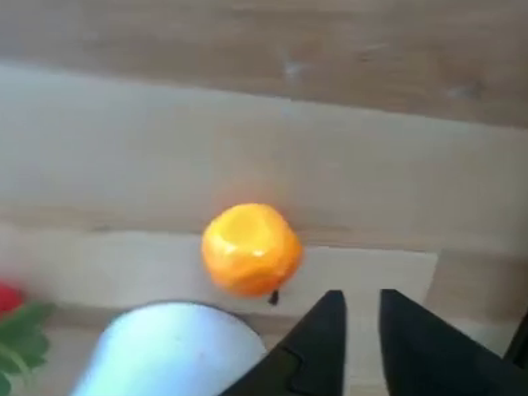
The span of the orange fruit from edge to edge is 32 millimetres.
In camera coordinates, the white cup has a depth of 150 millimetres.
